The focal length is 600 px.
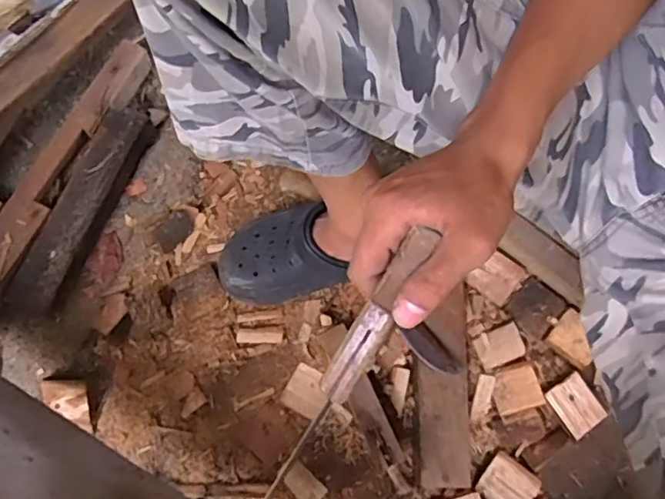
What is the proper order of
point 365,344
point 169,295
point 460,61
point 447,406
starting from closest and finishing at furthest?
point 365,344, point 460,61, point 447,406, point 169,295

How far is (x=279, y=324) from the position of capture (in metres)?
0.805

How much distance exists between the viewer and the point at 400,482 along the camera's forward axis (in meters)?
0.749

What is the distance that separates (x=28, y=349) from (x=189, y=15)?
1.950 feet

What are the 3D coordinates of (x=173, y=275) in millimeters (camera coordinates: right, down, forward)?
(-220, 36, 830)

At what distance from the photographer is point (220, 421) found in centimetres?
78.0

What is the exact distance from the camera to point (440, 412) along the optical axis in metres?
0.744

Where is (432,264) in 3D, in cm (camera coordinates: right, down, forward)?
(5.4, 0.8, 32.3)

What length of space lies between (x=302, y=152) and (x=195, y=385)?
37.4 centimetres

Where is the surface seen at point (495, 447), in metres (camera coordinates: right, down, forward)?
(0.208, 0.253, 0.768)

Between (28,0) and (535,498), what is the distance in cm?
101.1

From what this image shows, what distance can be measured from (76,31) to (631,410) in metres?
0.845

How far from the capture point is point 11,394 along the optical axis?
0.720 m

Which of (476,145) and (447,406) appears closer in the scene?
(476,145)

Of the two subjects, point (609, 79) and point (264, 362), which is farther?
point (264, 362)

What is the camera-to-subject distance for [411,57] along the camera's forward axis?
428 millimetres

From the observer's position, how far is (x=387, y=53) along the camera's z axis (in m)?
0.418

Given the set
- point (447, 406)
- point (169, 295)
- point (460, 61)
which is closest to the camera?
point (460, 61)

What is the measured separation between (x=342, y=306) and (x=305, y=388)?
0.118m

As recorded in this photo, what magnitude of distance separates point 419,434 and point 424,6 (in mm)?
522

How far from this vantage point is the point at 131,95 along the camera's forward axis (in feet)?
2.976

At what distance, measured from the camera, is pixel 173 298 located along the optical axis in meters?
0.810

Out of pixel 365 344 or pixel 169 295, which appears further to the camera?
pixel 169 295
